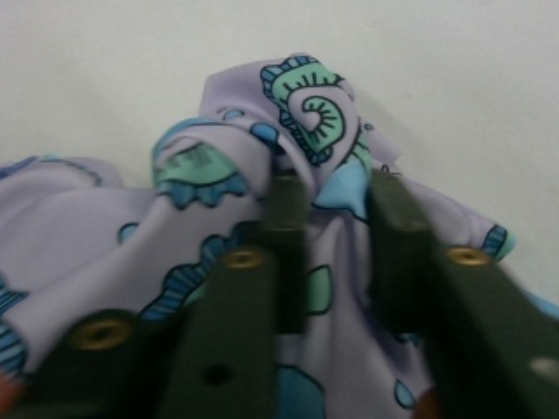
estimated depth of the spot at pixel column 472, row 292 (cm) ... 6.2
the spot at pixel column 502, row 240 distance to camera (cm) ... 10.2
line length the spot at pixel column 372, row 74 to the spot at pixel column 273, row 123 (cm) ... 4.9
